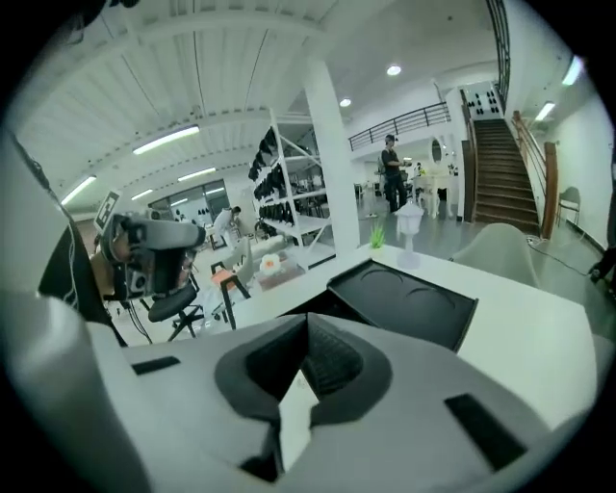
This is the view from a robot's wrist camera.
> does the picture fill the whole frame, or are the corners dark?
the corners are dark, as you'd get with a fisheye lens.
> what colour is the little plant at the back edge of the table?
it's bright green.
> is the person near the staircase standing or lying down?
they're standing up.
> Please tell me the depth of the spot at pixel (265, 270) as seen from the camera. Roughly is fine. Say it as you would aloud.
one hundred eighty-two centimetres
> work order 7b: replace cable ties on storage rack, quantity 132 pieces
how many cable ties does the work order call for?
it calls for 132 pieces.
